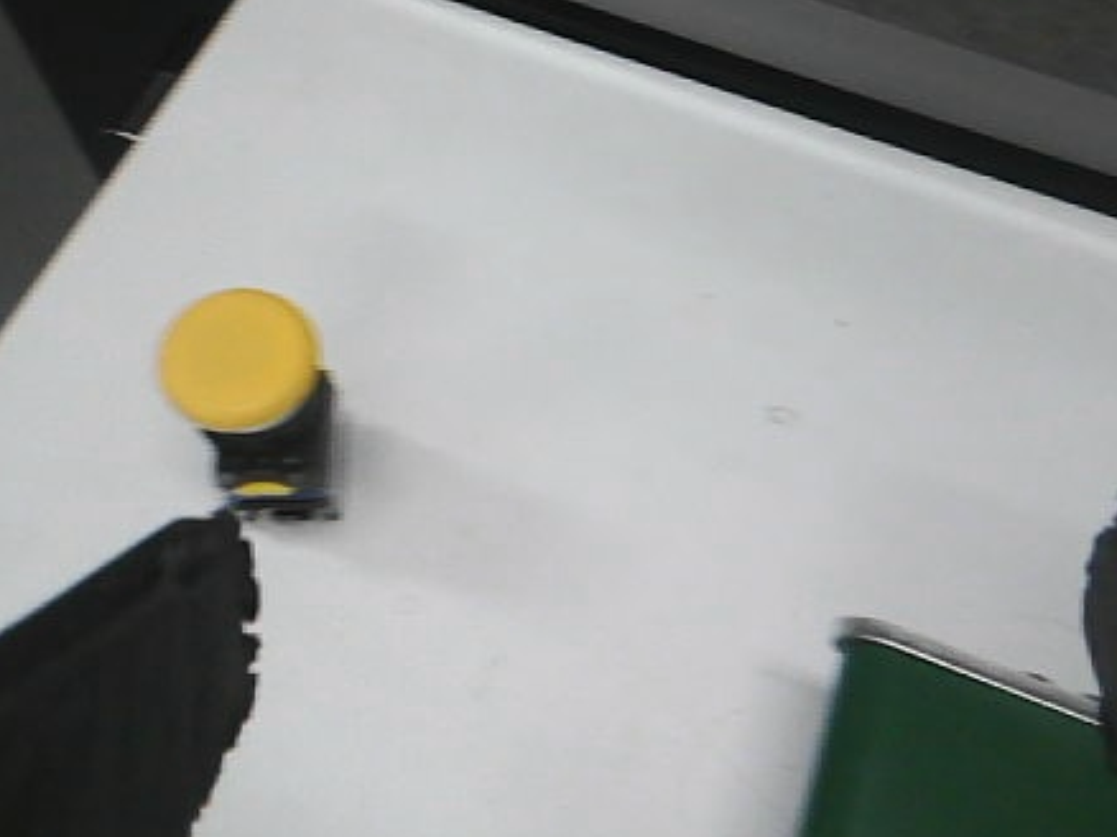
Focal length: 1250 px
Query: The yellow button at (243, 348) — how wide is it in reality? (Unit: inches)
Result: Best guess: 1.4in.
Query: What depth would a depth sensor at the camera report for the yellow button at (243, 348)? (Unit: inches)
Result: It's roughly 12.0in from the lens.
